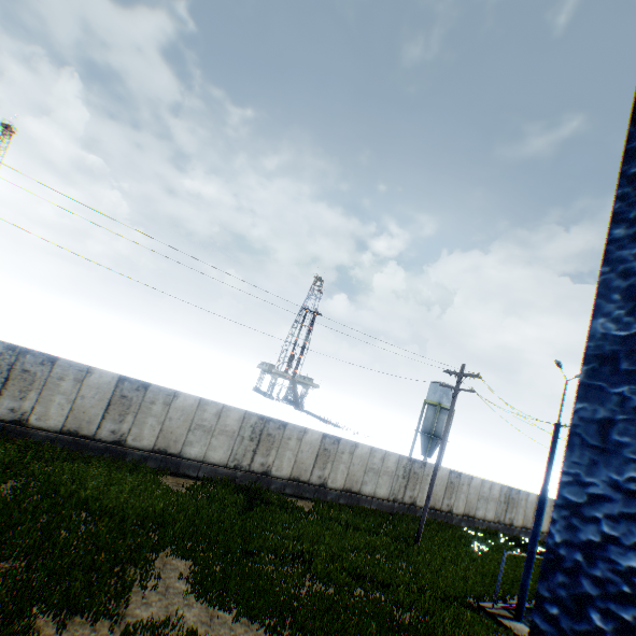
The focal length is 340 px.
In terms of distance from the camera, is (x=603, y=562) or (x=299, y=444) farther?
(x=299, y=444)

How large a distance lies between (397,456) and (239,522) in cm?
1233

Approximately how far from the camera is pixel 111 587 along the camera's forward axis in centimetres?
783

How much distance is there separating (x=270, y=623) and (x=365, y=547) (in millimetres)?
7925

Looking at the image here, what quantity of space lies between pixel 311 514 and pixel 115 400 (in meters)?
10.4

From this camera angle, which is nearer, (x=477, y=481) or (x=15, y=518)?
(x=15, y=518)

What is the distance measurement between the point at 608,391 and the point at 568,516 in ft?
0.84

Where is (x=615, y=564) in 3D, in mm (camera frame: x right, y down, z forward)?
(504, 420, 581)

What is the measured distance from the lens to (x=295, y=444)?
1899 centimetres

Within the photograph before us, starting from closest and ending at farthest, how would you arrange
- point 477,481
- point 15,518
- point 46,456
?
point 15,518, point 46,456, point 477,481

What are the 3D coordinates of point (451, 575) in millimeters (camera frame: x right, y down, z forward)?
(5785, 11230, 14819)

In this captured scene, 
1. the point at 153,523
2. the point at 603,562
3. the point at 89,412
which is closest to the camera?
the point at 603,562

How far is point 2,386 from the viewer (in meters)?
13.3

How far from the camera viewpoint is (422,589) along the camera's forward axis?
12.7 metres

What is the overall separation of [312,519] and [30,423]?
42.0 feet

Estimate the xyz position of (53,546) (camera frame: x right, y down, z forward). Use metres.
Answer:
(-6.75, 5.83, 8.59)

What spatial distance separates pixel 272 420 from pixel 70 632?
12.1m

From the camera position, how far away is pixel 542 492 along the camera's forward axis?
14.1m

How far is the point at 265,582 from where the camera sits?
398 inches

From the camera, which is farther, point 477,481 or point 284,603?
point 477,481

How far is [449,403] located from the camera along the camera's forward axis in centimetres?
4882

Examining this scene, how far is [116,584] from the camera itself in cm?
796

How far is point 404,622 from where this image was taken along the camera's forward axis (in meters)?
10.4
